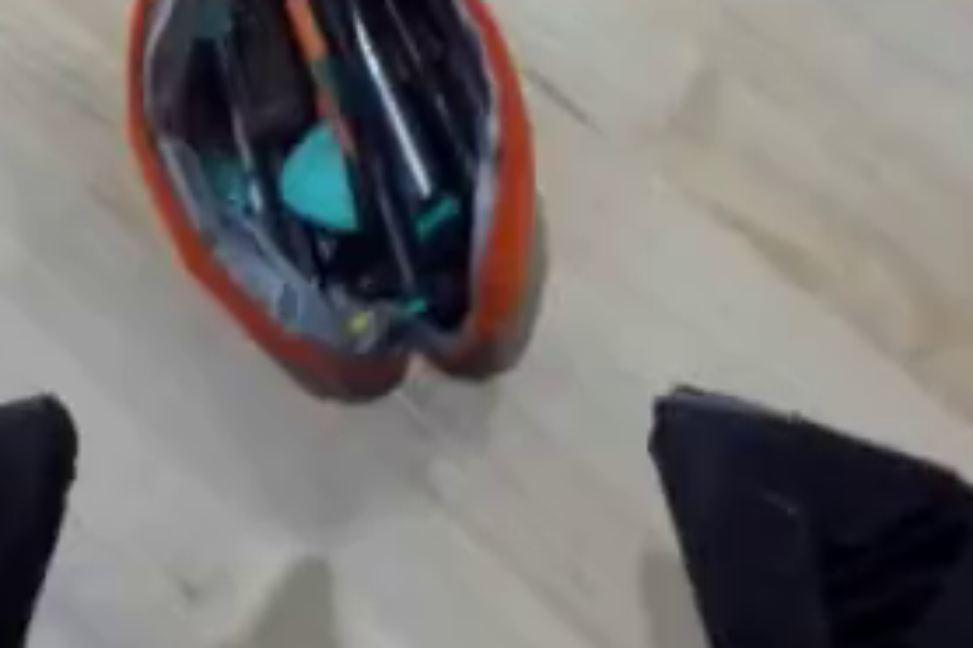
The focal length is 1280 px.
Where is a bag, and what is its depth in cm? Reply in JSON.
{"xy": [327, 103], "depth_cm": 41.7}
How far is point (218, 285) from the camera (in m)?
0.367
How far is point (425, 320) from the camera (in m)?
0.399
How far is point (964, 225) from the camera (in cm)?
43.3
